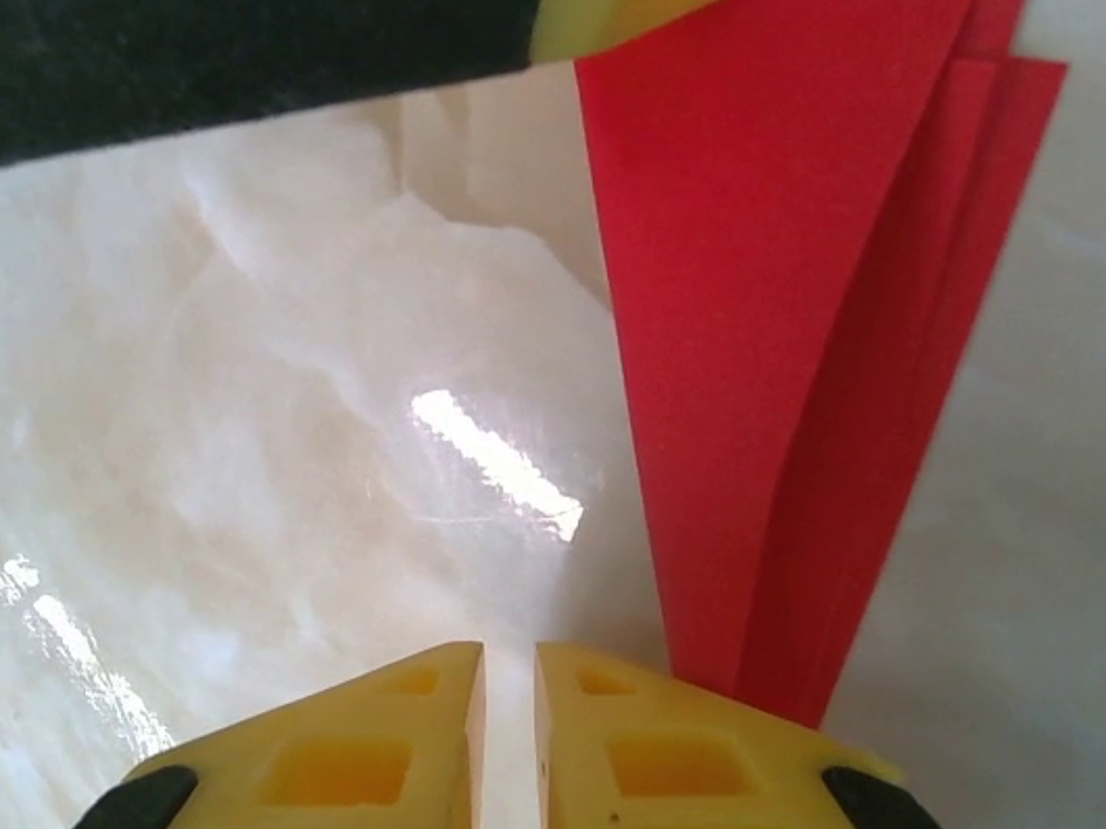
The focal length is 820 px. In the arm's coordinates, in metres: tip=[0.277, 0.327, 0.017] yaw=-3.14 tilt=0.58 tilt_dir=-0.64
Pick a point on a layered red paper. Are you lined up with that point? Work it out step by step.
Layered red paper: pixel (814, 151)
Spot straight below the gripper: (543, 651)
Gap right in the picture ≈ 0.029 m
Gap up in the picture ≈ 0.057 m
Picture right, in the arm's axes = (cos(yaw), sin(yaw)) = (cos(-3.14), sin(-3.14)) = (-1.000, -0.002)
Picture up, in the arm's axes = (-sin(yaw), cos(yaw)) = (0.002, -1.000)
Move = gap right * picture right + gap up * picture up = 0.029 * (-1.000, -0.002) + 0.057 * (0.002, -1.000) = (-0.029, -0.057) m
Target = tip + move = (0.277, 0.327) + (-0.029, -0.057) = (0.248, 0.270) m
Length of the move = sqrt((-0.029)^2 + (-0.057)^2) = 0.064 m
Lined up (within 0.02 m)? 0.064 >= 0.02, so no
